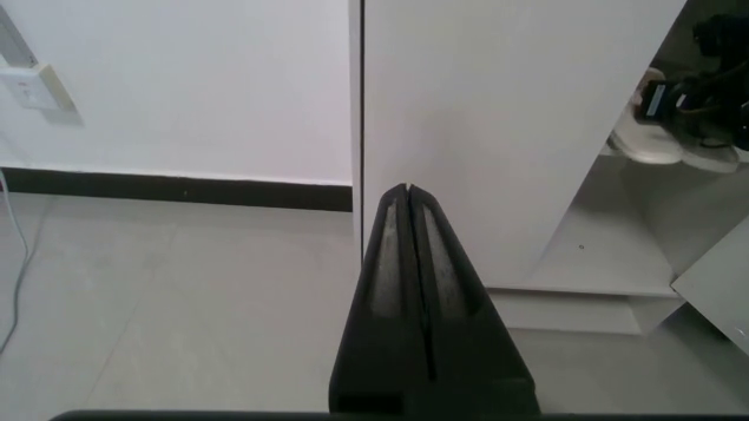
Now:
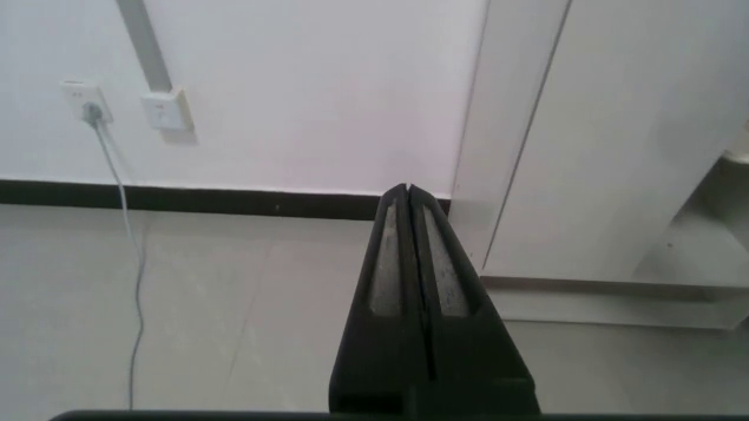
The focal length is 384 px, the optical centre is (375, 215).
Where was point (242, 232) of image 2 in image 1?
[142, 220]
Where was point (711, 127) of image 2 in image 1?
[577, 121]
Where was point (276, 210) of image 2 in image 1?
[180, 196]
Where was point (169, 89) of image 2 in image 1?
[31, 63]
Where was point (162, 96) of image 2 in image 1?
[22, 71]
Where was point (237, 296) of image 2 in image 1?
[122, 289]
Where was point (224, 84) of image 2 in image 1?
[92, 60]
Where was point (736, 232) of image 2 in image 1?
[660, 235]
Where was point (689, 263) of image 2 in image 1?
[601, 269]
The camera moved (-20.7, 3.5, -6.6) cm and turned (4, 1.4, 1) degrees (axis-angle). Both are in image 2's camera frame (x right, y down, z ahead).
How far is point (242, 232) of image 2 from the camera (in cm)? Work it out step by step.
Same point in image 1: (142, 220)
Lens distortion: small
Without the rotation = (142, 220) rotated by (-4, -1.4, -1) degrees = (128, 251)
Shift in x = 128 - 242 = -114 px
Pixels from centre = 128 - 375 = -247 px
Depth = (focal length * move right - pixels from centre * move ahead) / shift = (384 * (-20.7) - (-247) * (-6.6)) / (-114) = (-7948.8 - 1630.2) / (-114) = -9579 / (-114) = 84.0 cm
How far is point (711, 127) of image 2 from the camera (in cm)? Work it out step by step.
Same point in image 1: (577, 121)
Lens distortion: too large to triangulate
Depth ~ 43.2 cm
